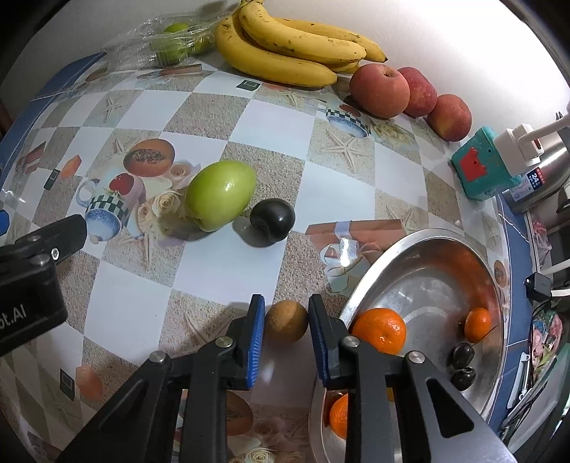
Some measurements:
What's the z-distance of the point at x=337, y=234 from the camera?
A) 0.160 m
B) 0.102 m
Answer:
A
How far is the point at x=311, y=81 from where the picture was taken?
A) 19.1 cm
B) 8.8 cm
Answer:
A
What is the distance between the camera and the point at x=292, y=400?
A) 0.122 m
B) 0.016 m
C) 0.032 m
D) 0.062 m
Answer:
A
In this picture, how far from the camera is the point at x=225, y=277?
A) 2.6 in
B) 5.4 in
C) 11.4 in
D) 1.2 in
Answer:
B
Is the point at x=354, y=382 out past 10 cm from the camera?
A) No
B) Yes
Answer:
A
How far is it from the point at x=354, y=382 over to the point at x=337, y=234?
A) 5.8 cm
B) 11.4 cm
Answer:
B
